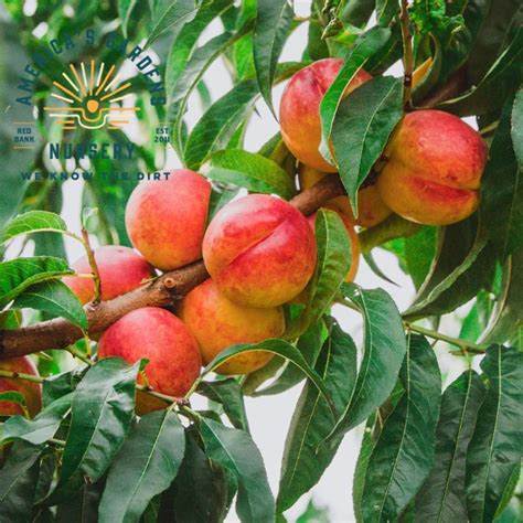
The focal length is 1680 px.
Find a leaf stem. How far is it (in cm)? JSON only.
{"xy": [93, 266], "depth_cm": 99.9}
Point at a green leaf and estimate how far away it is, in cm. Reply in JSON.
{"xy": [317, 419], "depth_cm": 99.4}
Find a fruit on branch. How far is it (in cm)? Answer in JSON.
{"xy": [259, 251], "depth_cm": 100.8}
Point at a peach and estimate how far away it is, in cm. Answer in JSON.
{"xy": [433, 169], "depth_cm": 102.5}
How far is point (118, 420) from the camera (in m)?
0.906
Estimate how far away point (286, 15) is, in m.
1.046
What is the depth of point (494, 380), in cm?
99.4
